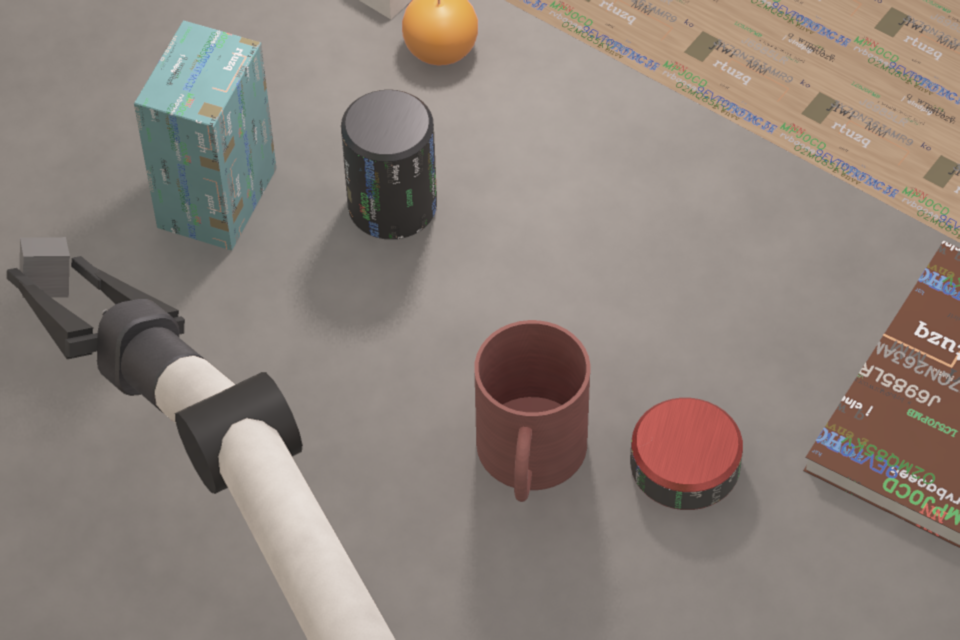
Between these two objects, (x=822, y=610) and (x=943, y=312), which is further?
(x=943, y=312)

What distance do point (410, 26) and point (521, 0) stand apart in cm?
117.0

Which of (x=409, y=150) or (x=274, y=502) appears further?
(x=409, y=150)

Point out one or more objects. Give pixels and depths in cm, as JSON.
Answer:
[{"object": "mug", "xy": [532, 384], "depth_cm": 202.0}, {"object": "can", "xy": [389, 164], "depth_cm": 204.6}]

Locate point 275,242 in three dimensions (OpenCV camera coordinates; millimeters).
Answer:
(-168, -64, 2131)

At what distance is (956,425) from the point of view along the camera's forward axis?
78.55 inches

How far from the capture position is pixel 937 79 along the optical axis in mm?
3270

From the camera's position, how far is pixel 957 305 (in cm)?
206.1

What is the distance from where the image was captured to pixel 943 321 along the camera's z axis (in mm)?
2052

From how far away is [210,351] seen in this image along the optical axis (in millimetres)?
2068

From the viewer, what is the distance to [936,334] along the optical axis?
2045 millimetres

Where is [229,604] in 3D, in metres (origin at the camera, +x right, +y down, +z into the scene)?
(-0.187, 0.212, 1.936)

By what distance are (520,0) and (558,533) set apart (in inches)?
59.18

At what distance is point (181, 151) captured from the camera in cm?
203.8

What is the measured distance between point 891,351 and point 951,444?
9.5 centimetres

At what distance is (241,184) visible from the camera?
2099 mm

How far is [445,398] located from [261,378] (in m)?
0.41

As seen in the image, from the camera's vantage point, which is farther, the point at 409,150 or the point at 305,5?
the point at 305,5
